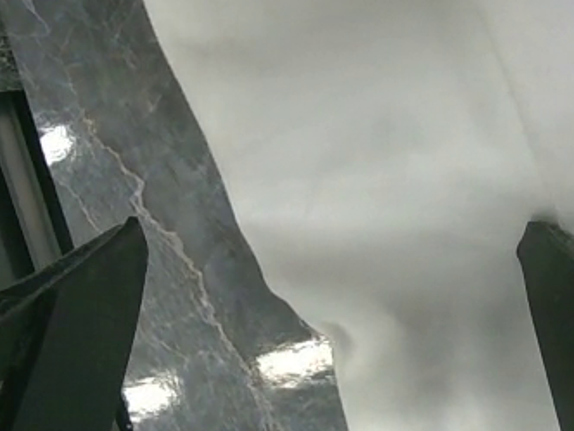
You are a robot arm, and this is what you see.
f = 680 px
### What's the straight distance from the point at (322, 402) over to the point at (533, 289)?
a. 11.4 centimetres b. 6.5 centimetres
b. 6.5 centimetres

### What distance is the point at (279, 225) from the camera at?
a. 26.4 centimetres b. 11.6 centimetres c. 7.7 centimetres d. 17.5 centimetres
d. 17.5 centimetres

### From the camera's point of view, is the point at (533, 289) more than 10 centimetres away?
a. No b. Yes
b. Yes

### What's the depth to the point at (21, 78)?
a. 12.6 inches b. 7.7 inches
b. 7.7 inches

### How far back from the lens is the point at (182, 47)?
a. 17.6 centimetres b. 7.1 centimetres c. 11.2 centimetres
a. 17.6 centimetres

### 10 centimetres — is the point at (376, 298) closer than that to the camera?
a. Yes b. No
b. No

